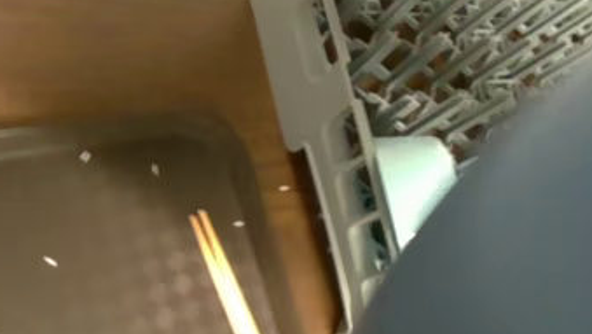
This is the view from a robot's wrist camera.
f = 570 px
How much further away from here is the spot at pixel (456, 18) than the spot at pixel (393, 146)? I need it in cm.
20.1 cm
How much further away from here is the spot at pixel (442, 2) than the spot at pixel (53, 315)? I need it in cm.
19.9 cm
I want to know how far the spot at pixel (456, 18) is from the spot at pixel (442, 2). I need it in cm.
3.1 cm
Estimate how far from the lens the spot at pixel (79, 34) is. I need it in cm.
42.9 cm
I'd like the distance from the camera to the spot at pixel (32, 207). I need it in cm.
37.6 cm
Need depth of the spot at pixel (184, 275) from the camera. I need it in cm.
40.1 cm
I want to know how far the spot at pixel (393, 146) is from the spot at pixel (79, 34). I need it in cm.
24.3 cm
